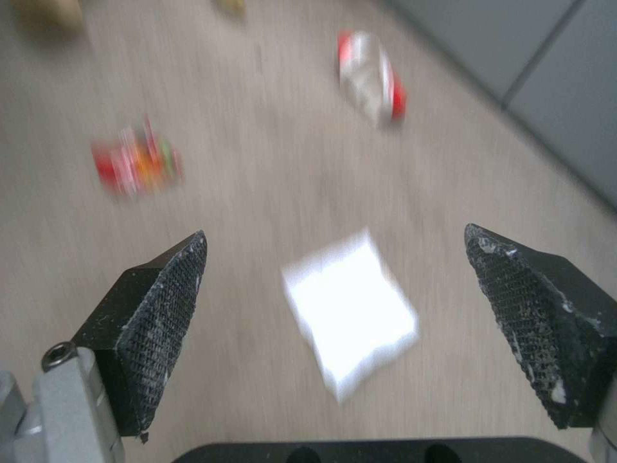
Distance of pixel <230, 424> from the lens (cm)? 25.7
